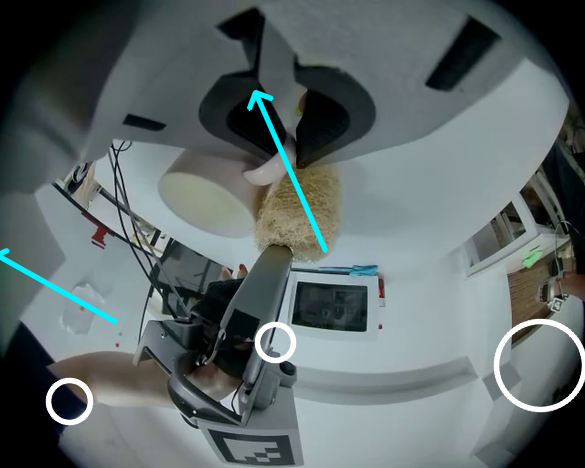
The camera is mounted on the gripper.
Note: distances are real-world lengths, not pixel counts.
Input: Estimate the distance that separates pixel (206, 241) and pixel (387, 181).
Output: 21.2 in.
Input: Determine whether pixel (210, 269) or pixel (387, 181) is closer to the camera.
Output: Pixel (387, 181).
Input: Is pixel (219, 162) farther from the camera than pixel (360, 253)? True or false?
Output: False.
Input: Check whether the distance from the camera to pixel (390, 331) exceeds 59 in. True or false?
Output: False.
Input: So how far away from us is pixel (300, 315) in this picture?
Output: 18.1 in.
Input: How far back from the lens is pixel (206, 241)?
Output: 17.7 in.
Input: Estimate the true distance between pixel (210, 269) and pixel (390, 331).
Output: 50.0 in.
